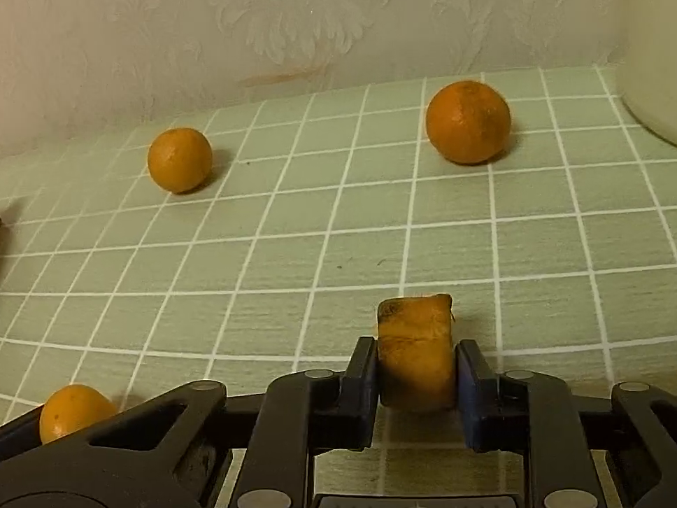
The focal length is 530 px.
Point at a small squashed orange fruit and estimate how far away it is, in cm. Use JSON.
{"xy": [415, 359], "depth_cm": 12.5}
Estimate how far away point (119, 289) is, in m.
0.238
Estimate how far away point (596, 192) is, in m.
0.233
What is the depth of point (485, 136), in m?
0.246
